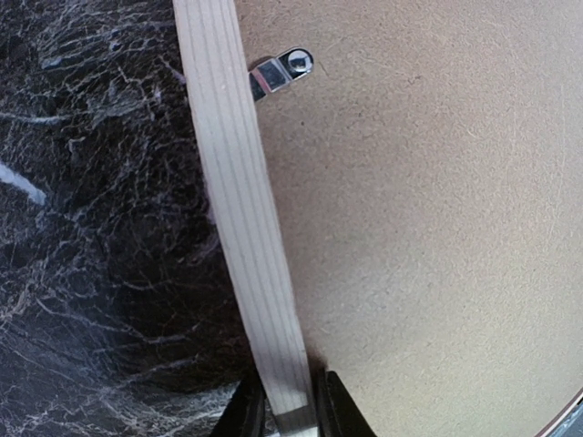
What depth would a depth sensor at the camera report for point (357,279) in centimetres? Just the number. 9.2
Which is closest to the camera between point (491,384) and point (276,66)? point (276,66)
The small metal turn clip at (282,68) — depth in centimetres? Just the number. 7.6
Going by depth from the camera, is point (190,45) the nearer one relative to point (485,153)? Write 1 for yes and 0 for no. 1
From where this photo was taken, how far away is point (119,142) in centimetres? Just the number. 7.8
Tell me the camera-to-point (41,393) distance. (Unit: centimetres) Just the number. 8.3
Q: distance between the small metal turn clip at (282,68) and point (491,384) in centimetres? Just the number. 16.7
